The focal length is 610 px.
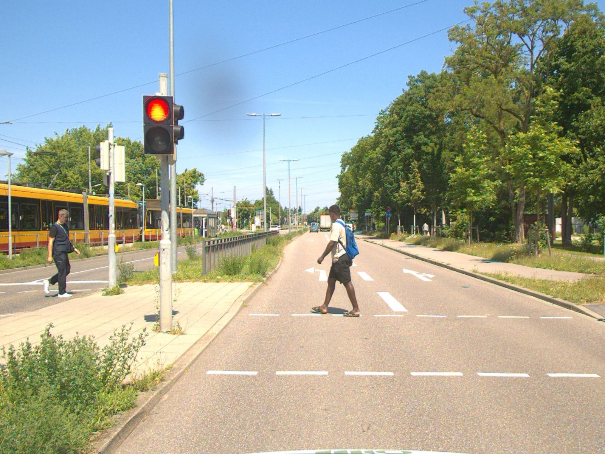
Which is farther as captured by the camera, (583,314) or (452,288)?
(452,288)

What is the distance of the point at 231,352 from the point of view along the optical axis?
23.7 feet

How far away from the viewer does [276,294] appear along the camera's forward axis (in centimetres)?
1326

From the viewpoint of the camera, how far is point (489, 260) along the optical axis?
76.0 ft

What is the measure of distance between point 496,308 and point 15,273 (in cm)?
1767

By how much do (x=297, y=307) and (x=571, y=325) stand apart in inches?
183

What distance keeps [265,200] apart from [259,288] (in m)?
28.6

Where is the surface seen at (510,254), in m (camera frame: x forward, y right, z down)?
(23.09, 7.99, 1.02)

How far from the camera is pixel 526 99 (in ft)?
117

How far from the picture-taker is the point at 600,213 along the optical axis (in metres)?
27.6

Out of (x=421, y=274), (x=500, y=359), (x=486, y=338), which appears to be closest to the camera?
(x=500, y=359)

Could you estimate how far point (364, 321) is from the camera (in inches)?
375

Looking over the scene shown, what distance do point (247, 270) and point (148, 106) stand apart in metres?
10.5

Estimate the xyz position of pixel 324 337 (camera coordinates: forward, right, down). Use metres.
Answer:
(8.28, 0.31, 1.42)

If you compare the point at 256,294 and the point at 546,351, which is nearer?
the point at 546,351

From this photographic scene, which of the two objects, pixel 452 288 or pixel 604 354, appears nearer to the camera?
pixel 604 354

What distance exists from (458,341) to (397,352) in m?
1.22

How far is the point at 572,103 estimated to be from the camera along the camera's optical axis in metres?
37.6

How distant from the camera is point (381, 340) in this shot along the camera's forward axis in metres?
7.98

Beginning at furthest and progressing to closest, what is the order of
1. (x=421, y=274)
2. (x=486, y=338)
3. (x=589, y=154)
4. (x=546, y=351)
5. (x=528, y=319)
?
(x=589, y=154)
(x=421, y=274)
(x=528, y=319)
(x=486, y=338)
(x=546, y=351)

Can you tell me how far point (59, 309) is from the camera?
11040 mm

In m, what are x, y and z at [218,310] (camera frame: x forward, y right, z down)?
(10.51, -1.43, 1.35)

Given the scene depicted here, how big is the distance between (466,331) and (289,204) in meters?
63.3
